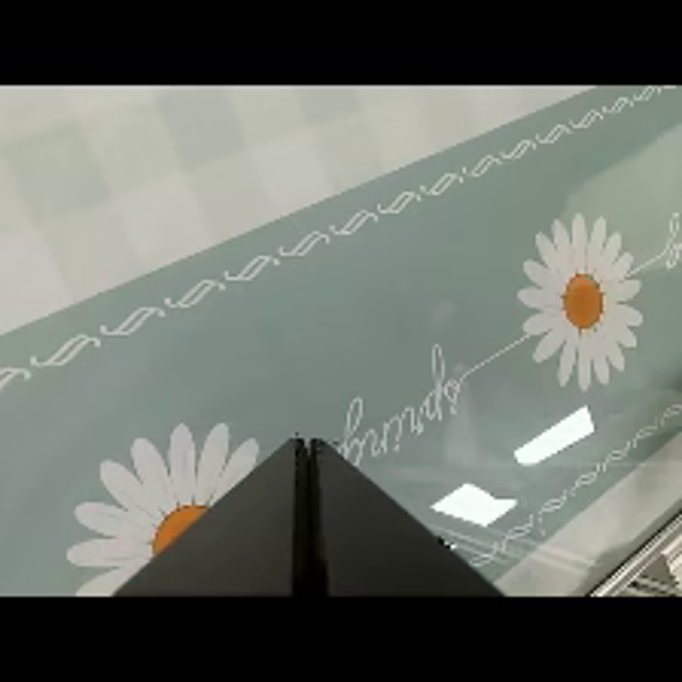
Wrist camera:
Operator: Depth of point x=138, y=467 from the viewer in mm? Answer in JSON.
Robot: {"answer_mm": 352}
Operator: Does point x=382, y=421 lie beyond 200 mm of the camera? Answer in JSON.
Robot: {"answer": true}
Operator: Please report the distance between the lens and point x=138, y=229. [mm] Answer in JSON.
Robot: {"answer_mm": 352}
Operator: Distance of point x=488, y=287 relative to point x=363, y=153 in mm? Answer in JSON.
Robot: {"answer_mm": 118}
Operator: Is point x=488, y=287 less than 290 mm away from where the picture was taken? Answer in JSON.
Robot: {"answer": false}
Operator: What is the distance between the camera and point x=412, y=193 in mm? Answer in JSON.
Robot: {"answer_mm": 432}
Operator: Quick sanity check: point x=363, y=153 more than 200 mm out from the camera? Answer in JSON.
Robot: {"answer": true}
Operator: Estimate depth: point x=333, y=363. [mm] Answer in JSON.
Robot: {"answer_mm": 404}
